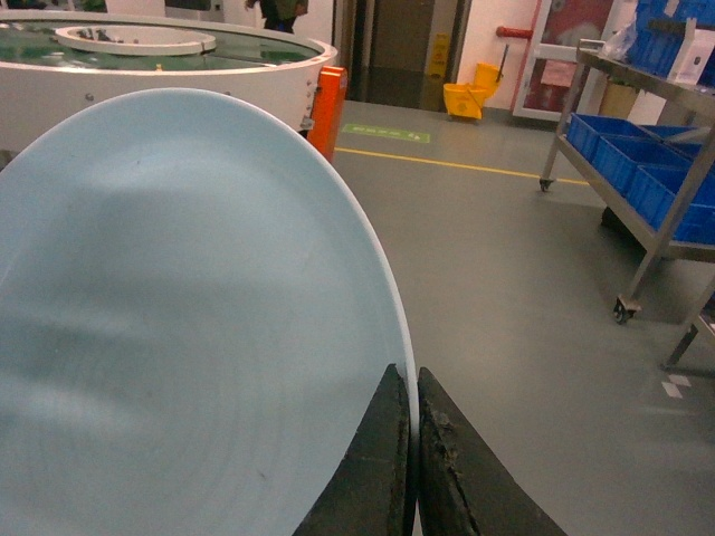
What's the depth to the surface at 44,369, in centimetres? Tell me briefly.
The surface at 44,369 has a depth from the camera of 15 cm.
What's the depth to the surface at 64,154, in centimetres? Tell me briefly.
The surface at 64,154 has a depth from the camera of 14 cm.
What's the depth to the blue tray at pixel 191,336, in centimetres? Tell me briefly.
The blue tray at pixel 191,336 has a depth from the camera of 13 cm.
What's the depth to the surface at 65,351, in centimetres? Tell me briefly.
The surface at 65,351 has a depth from the camera of 15 cm.
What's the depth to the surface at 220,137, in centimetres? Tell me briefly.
The surface at 220,137 has a depth from the camera of 13 cm.
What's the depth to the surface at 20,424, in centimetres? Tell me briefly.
The surface at 20,424 has a depth from the camera of 14 cm.
